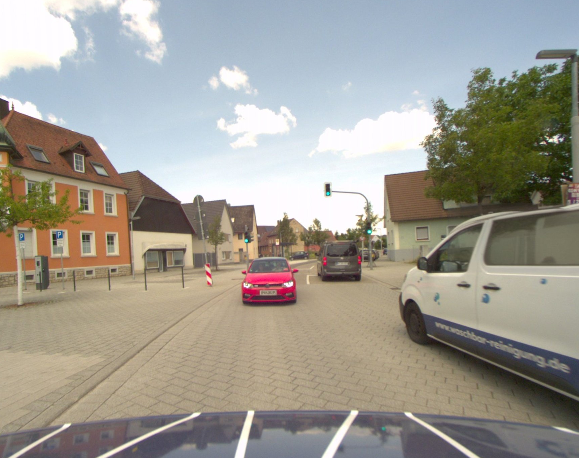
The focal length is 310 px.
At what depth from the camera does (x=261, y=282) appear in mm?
8962

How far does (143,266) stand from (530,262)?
28460 mm

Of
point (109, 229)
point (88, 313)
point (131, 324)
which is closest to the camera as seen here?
point (131, 324)

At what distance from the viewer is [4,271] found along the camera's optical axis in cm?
1634

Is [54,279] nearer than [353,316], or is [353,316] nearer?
[353,316]

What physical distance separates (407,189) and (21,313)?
35.0m

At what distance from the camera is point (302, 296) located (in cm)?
1125

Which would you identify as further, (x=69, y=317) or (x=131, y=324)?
(x=69, y=317)

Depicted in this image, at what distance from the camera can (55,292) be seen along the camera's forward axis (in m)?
13.9

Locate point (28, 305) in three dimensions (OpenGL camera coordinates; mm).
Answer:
(-9983, -2874, -10284)

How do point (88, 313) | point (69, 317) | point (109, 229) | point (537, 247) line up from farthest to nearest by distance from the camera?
point (109, 229)
point (88, 313)
point (69, 317)
point (537, 247)

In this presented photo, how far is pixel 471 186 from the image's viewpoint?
32.6 feet

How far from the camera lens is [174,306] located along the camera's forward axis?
9.34 meters

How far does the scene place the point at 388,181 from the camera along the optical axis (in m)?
37.1

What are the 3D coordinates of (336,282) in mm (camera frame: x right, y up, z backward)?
(2273, -2740, -15744)

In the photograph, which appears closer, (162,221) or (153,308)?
(153,308)

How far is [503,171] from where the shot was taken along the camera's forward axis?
28.5 feet

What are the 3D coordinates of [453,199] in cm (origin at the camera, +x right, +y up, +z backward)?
(455, 78, -948)

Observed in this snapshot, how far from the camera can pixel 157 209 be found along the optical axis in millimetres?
29125

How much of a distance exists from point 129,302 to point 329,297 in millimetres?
7287

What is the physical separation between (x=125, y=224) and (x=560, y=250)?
2781cm

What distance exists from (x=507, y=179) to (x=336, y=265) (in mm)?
6666

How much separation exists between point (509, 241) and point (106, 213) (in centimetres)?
2646
